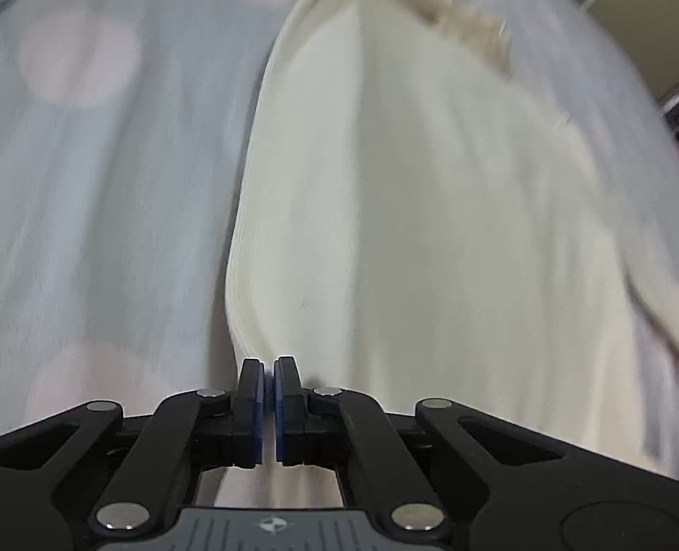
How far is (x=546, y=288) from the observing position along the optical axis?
35.2cm

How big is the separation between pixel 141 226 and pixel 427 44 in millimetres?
348

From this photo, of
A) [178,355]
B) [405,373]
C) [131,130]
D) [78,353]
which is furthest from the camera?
[405,373]

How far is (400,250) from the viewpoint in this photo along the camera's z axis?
27.6 centimetres

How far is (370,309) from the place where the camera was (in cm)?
24.5

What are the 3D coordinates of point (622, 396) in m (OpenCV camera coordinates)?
(0.232, 0.099, 0.352)

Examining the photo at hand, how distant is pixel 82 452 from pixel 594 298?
420 mm

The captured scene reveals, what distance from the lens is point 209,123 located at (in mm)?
242

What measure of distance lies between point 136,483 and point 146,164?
0.178 meters

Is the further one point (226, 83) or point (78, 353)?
point (226, 83)

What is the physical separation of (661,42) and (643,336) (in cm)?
218.3

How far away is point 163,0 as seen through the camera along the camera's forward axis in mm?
264

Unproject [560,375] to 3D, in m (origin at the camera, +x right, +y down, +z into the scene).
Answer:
(0.156, 0.071, 0.324)

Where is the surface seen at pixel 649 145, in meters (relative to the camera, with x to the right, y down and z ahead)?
(0.648, -0.252, 0.863)

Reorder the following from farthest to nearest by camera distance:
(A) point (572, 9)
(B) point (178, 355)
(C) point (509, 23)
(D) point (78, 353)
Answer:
(A) point (572, 9)
(C) point (509, 23)
(B) point (178, 355)
(D) point (78, 353)

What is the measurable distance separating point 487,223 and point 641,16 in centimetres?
220.1

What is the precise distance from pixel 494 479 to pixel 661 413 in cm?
47.7

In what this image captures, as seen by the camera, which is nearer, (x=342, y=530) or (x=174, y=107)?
(x=342, y=530)

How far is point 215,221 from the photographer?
0.222 metres

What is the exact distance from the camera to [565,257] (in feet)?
1.288

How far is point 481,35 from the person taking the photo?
466mm

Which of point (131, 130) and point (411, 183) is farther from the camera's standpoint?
point (411, 183)

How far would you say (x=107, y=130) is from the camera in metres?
0.206
